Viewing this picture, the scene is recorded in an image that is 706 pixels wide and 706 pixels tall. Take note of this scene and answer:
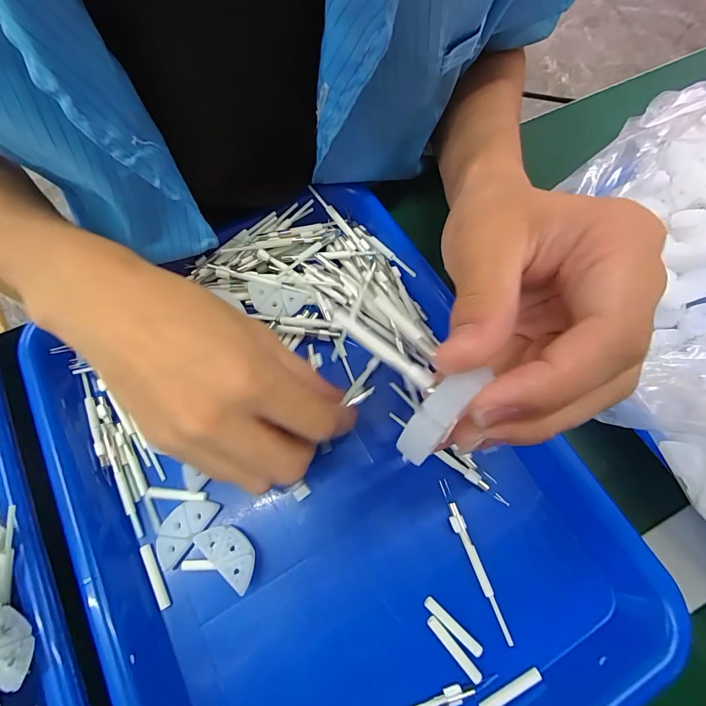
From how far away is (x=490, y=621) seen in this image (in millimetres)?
196

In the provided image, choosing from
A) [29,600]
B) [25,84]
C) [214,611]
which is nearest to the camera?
[25,84]

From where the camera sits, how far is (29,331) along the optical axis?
23.7cm

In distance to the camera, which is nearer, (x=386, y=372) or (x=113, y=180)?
(x=113, y=180)

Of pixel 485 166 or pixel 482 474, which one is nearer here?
pixel 485 166

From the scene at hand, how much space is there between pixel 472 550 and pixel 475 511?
0.020 m

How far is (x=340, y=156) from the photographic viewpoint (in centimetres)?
25.0

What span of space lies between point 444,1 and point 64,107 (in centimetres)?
16.9

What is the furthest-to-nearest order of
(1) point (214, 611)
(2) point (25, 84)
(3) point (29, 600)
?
(1) point (214, 611) > (3) point (29, 600) > (2) point (25, 84)

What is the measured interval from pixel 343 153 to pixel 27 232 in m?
0.180

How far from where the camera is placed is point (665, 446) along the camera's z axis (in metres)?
0.195

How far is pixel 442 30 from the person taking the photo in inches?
7.14

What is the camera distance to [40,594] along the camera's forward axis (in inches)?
7.13

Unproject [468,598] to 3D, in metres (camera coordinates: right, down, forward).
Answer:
(0.061, 0.129, 0.200)

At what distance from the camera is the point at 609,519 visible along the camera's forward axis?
19.5 centimetres

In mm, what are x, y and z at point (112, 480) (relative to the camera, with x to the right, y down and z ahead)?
(-139, 73, 219)

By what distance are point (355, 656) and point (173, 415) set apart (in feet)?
0.514

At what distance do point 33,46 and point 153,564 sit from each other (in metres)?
0.236

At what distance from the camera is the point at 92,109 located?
160mm

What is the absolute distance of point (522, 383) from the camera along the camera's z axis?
105mm

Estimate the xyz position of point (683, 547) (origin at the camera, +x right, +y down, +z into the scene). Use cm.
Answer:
(18.9, 11.1, 21.8)

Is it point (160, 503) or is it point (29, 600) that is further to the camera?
point (160, 503)

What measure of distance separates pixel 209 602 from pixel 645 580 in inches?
8.78
